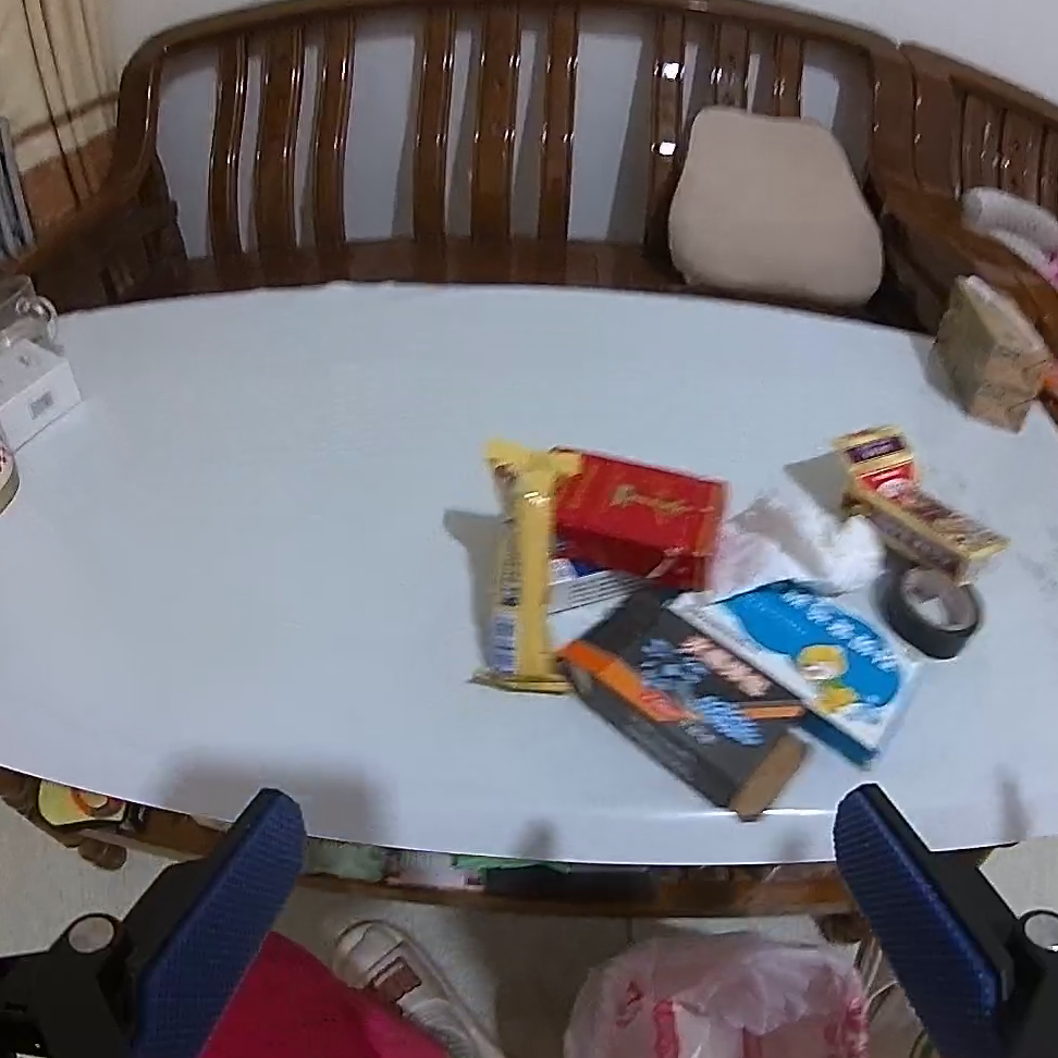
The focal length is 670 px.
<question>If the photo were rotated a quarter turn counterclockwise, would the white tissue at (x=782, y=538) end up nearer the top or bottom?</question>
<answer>top</answer>
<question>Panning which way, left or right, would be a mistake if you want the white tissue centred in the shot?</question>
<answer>left</answer>
